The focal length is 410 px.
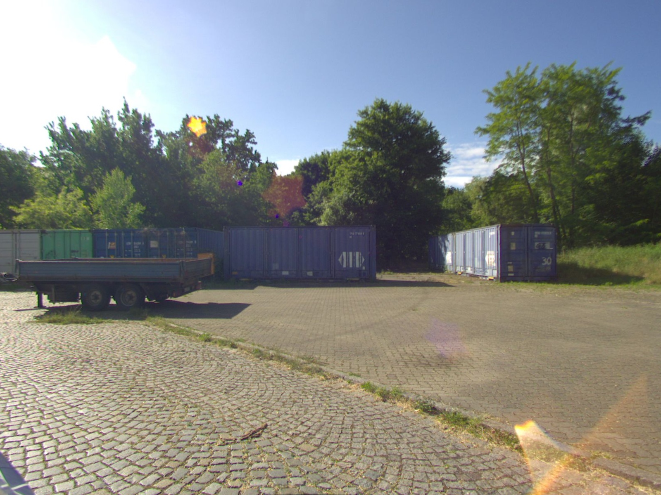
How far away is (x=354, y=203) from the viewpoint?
108 feet

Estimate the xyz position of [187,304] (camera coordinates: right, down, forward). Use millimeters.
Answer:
(-4491, 1741, 12772)

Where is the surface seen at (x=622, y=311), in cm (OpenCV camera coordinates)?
(716, 153, 1047)

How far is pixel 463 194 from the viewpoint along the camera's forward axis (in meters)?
44.8

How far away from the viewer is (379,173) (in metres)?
32.4

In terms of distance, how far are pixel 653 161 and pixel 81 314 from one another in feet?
122

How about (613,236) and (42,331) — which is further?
(613,236)

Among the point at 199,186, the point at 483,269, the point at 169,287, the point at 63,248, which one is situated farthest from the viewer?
the point at 199,186

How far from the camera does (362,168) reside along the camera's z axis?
32.7m

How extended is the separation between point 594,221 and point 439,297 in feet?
68.1

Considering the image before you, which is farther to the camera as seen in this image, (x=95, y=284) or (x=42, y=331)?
(x=95, y=284)

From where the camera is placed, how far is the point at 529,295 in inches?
544

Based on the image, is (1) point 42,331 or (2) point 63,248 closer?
(1) point 42,331

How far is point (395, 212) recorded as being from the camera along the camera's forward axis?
3763 centimetres

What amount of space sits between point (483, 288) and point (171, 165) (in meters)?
34.4

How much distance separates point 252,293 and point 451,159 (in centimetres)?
2735

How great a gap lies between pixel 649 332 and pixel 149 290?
37.2 feet

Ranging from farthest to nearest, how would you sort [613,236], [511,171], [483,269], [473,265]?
[511,171], [613,236], [473,265], [483,269]

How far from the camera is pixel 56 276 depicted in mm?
10859

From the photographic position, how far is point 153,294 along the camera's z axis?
11.5 meters

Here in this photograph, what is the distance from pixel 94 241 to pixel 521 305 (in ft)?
58.1

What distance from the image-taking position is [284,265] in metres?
19.1

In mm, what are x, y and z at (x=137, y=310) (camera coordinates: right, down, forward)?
(-5075, 1615, 10610)
